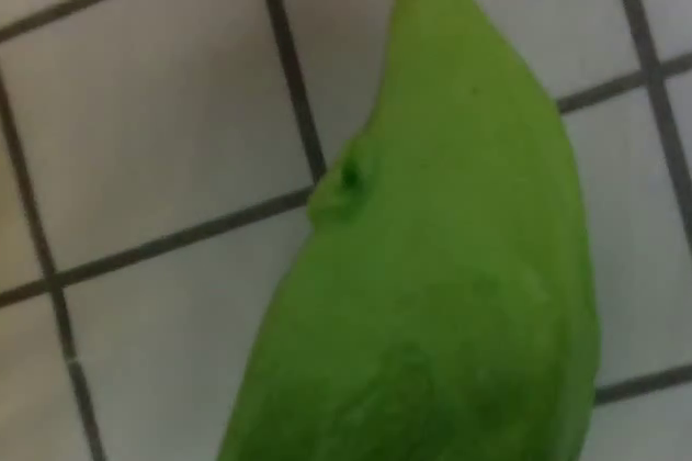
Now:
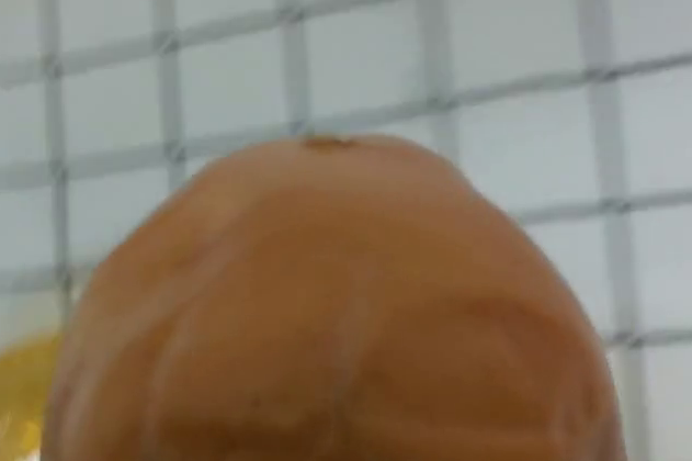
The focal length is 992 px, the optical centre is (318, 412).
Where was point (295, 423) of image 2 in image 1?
moved
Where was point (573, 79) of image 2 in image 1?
out of view
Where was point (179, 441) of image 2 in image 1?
moved
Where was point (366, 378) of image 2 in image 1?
moved
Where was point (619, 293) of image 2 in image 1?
out of view
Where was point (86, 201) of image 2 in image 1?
out of view
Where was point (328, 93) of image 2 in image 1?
out of view
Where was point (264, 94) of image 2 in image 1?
out of view
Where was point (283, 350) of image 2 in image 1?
moved
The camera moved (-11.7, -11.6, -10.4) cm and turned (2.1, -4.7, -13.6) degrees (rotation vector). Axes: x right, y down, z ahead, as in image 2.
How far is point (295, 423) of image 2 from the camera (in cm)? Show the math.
Match in image 1: it moved, so can't triangulate
Depth ≈ 7.7 cm
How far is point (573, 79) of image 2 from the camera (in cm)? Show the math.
Match in image 1: out of view, so can't triangulate
Depth ≈ 28.9 cm
